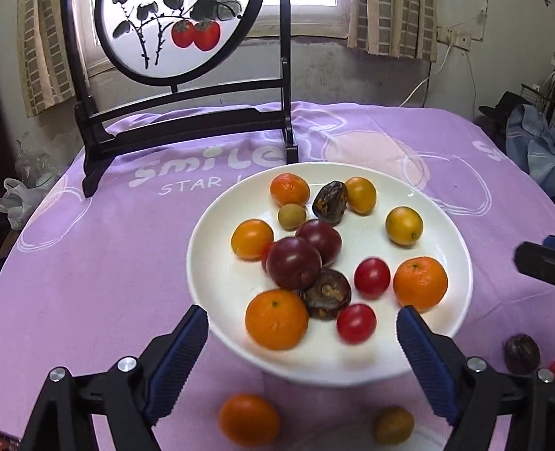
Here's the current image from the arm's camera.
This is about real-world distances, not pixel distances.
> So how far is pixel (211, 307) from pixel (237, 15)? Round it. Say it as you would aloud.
thirty-three centimetres
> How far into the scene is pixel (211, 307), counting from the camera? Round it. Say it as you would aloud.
nineteen centimetres
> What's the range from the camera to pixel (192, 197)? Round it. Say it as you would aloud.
thirty-two centimetres
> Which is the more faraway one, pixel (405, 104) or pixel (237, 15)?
pixel (405, 104)
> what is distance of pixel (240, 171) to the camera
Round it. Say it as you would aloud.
thirty-six centimetres
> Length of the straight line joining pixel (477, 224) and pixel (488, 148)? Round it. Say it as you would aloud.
twenty-six centimetres
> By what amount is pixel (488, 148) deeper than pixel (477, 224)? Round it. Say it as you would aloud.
thirteen centimetres
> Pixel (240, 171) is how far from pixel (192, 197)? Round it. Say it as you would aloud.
eight centimetres
